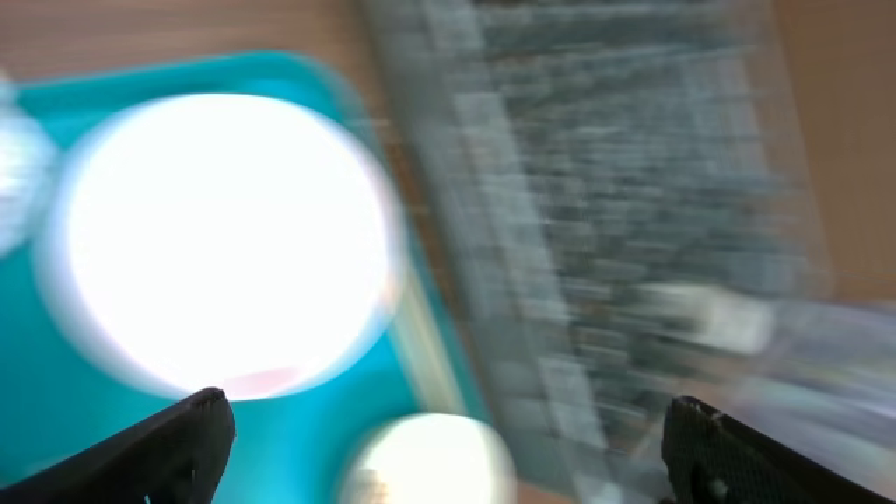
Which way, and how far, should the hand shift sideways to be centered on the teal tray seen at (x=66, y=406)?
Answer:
About 7.9 in to the left, I think.
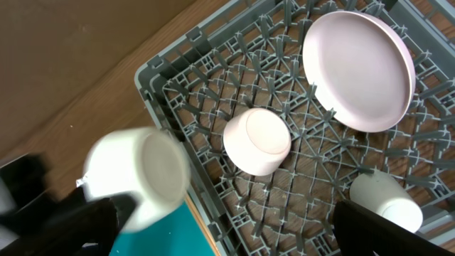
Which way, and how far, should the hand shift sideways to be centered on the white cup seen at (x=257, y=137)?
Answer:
About 1.9 in to the right, I think.
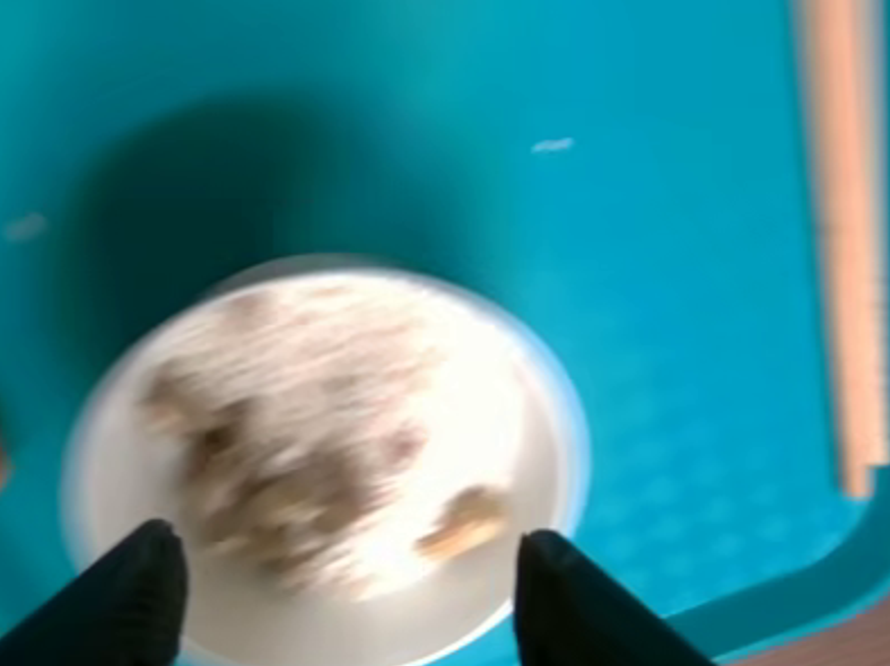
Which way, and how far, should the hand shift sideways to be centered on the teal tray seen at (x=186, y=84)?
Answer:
About 1.6 in to the left, I think.
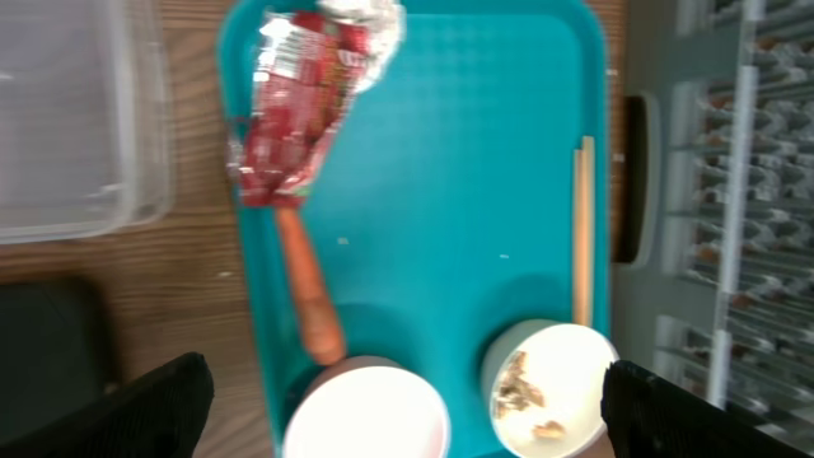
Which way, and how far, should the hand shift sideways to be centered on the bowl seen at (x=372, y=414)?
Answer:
About 1.1 in to the left, I think.
